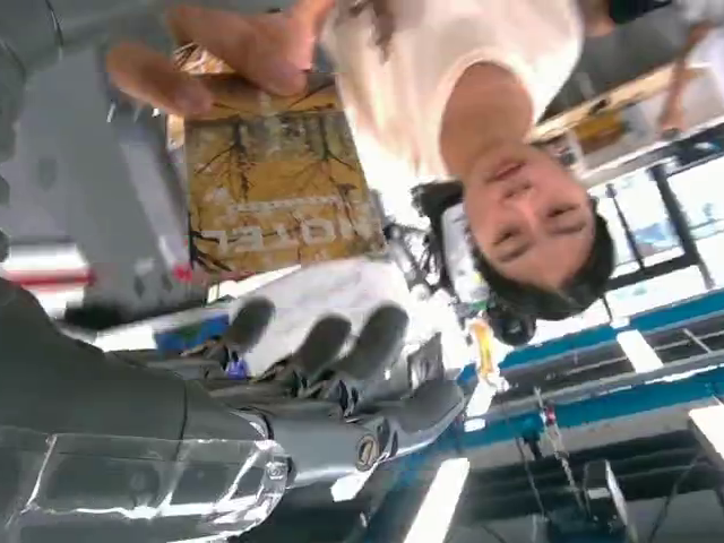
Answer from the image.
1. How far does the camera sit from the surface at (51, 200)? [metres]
~1.21 m.
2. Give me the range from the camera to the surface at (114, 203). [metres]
~1.30 m.
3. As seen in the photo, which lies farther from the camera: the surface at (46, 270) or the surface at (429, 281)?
The surface at (429, 281).
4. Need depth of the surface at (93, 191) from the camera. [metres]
~1.26 m.
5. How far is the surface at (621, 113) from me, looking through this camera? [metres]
~2.56 m.
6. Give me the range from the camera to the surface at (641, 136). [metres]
~2.53 m.
